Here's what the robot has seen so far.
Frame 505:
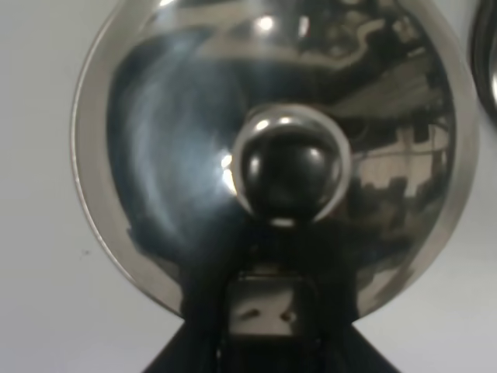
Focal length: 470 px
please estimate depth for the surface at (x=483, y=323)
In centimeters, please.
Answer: About 25.4 cm from the camera.
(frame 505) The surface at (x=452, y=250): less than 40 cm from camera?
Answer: Yes.
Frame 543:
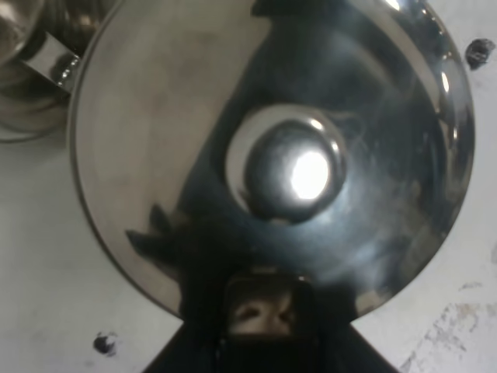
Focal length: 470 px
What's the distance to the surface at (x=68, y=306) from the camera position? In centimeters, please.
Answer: The camera is 19.0 cm from the surface at (x=68, y=306).
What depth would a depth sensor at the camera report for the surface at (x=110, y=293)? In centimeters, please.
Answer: The depth is 18.9 cm.
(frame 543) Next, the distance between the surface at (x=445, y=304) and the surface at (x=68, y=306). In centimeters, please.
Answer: ~14.9 cm
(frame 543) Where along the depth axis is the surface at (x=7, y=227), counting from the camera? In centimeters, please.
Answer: It's about 19.1 cm away.
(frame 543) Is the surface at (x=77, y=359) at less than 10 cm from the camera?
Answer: No.
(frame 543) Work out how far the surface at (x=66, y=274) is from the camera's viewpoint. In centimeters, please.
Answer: It's roughly 19.0 cm from the lens.
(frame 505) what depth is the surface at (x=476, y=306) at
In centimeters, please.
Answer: Somewhere near 25.2 cm.
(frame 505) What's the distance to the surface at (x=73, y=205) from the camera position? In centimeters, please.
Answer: It's 25.9 cm away.
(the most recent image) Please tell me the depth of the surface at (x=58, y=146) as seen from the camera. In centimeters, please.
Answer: It's about 18.9 cm away.
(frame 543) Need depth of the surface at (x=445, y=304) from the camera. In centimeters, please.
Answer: It's 18.5 cm away.
